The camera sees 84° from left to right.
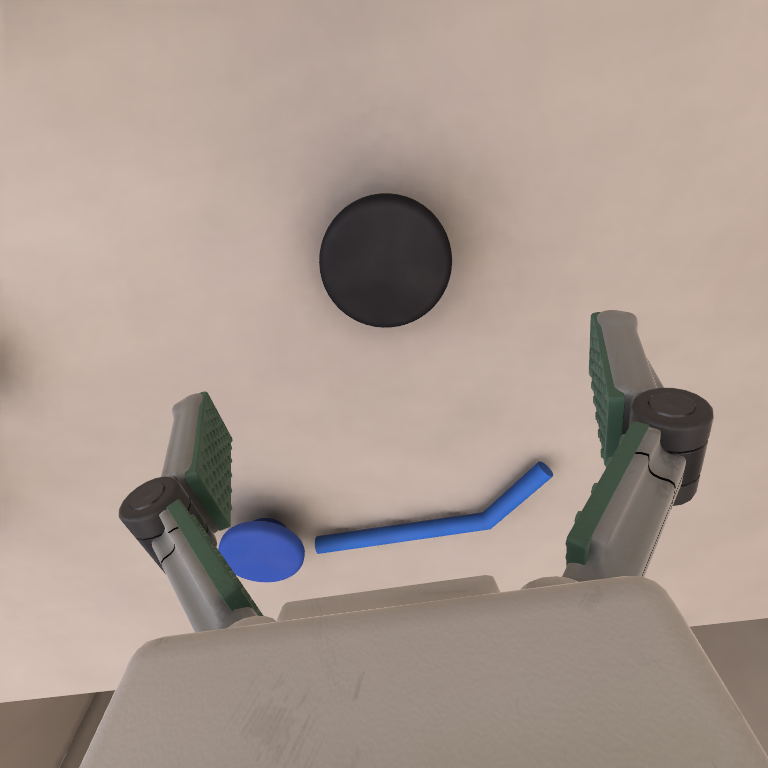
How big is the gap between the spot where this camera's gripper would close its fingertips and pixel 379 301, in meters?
0.043

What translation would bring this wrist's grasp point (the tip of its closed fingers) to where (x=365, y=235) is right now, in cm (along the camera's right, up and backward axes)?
(-1.2, 5.8, -1.0)

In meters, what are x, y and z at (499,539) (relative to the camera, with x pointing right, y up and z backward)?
(0.084, -0.113, -0.308)

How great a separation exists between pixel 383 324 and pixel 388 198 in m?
0.052

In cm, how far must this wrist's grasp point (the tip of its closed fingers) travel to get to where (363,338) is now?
6.9

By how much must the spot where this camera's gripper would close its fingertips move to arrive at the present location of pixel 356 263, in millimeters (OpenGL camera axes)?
(-16, 48, -16)

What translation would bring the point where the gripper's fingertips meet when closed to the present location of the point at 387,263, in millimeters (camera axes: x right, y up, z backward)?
(-3, 48, -16)

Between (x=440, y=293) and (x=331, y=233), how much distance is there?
52 mm

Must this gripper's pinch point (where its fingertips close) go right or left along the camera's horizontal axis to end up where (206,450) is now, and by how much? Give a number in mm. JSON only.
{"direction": "left", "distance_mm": 60}

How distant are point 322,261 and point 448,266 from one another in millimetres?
52

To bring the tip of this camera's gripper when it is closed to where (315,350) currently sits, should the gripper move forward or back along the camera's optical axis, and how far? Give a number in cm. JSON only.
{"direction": "forward", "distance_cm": 6.7}

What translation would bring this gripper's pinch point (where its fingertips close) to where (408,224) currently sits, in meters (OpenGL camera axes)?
(0.005, 0.061, -0.008)

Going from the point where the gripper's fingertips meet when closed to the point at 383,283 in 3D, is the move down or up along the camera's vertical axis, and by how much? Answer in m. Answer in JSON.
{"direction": "up", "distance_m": 0.041}

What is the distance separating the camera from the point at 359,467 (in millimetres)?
270

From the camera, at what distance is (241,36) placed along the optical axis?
6.16 inches

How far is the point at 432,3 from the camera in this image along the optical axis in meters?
0.152

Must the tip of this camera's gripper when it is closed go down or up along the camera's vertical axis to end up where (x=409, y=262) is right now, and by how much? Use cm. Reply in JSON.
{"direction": "up", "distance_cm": 4.9}

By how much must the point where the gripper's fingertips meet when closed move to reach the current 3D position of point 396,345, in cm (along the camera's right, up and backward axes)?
(0.2, 1.9, -6.6)

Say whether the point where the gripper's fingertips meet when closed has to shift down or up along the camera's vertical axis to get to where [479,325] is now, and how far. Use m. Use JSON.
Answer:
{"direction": "up", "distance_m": 0.029}

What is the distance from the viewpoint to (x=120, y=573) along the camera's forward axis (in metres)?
0.328
